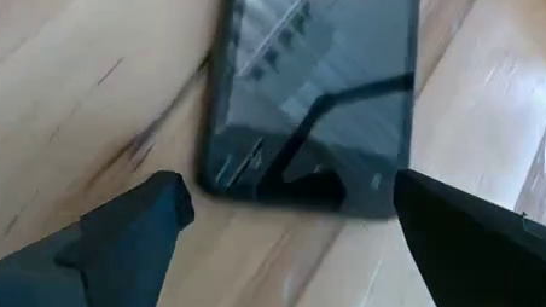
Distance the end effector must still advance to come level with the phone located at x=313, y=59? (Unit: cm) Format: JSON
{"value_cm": 2.1}
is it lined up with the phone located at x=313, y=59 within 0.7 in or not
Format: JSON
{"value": false}
